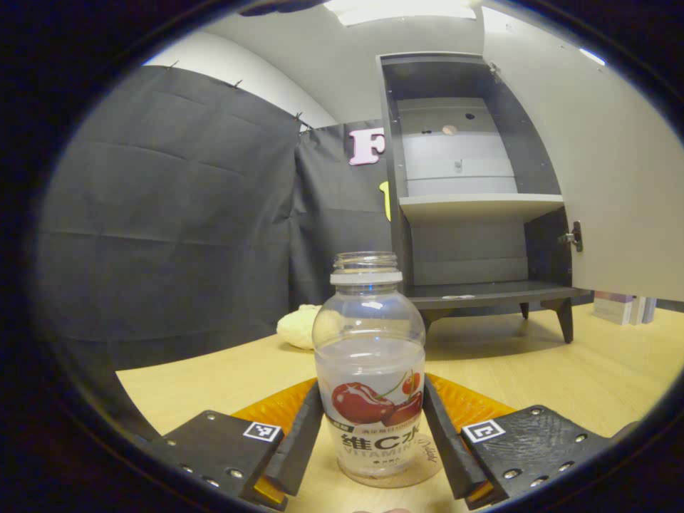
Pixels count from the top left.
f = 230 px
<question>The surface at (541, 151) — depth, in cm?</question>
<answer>Approximately 21.1 cm.</answer>
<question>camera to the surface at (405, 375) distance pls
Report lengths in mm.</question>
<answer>Approximately 89 mm.</answer>
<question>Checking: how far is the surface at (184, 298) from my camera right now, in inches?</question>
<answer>Approximately 27.6 in.</answer>
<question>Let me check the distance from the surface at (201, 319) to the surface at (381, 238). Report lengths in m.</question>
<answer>Approximately 0.830 m.</answer>
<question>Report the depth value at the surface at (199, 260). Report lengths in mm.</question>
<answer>Approximately 756 mm.</answer>
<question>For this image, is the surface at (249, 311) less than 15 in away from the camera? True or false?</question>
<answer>False.</answer>
